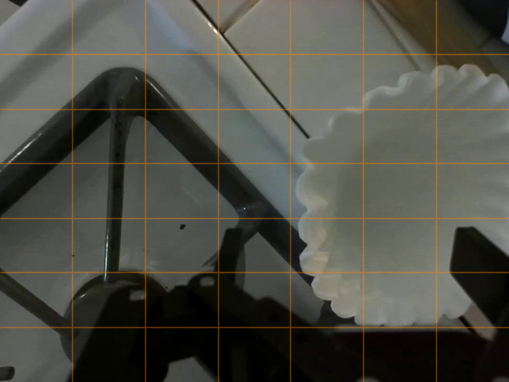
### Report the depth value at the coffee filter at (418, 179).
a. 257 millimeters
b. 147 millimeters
a. 257 millimeters

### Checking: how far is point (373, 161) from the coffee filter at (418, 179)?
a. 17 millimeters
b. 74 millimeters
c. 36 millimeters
c. 36 millimeters

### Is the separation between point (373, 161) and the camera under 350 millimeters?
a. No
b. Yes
b. Yes

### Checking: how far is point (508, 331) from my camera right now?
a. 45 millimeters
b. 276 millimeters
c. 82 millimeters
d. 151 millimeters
c. 82 millimeters

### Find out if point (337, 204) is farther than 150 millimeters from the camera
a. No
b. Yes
b. Yes

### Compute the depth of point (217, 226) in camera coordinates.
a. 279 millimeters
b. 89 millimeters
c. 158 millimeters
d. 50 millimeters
a. 279 millimeters

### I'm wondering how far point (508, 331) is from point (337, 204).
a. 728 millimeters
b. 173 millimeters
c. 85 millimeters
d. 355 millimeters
b. 173 millimeters

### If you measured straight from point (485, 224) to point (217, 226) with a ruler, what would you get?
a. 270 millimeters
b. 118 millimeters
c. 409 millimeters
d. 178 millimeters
d. 178 millimeters

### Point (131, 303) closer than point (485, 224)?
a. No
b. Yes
b. Yes

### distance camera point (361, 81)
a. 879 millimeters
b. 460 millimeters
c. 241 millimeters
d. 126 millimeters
c. 241 millimeters

